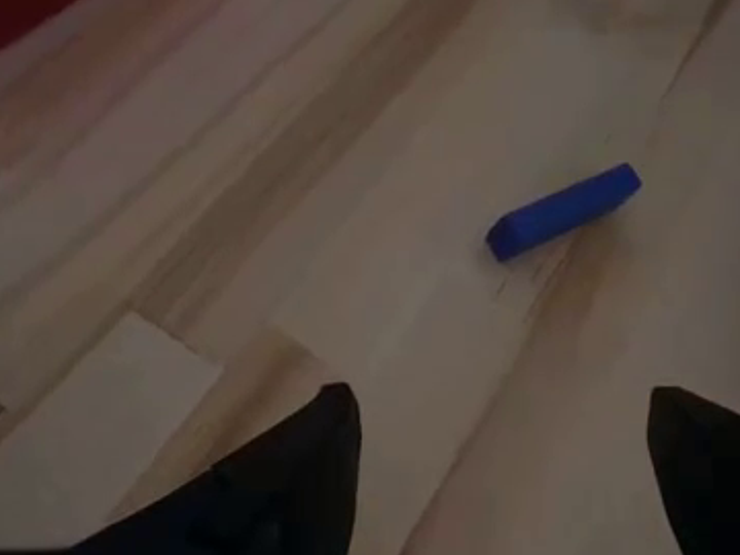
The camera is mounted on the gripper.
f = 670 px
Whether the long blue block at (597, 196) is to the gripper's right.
yes
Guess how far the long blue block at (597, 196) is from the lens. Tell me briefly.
The long blue block at (597, 196) appears at a camera distance of 30.6 centimeters.
